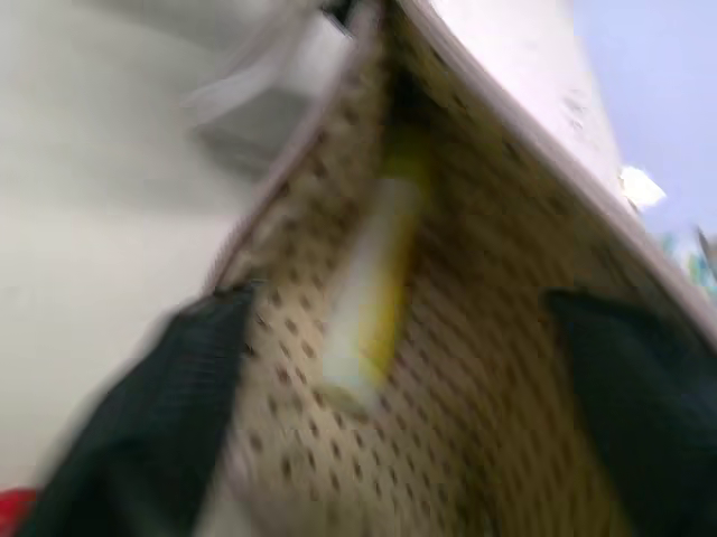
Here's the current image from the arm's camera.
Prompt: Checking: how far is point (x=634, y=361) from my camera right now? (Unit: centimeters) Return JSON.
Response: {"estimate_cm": 6.8}

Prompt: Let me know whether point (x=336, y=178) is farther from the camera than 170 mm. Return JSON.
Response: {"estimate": false}

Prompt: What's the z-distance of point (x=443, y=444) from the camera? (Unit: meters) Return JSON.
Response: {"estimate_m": 0.139}

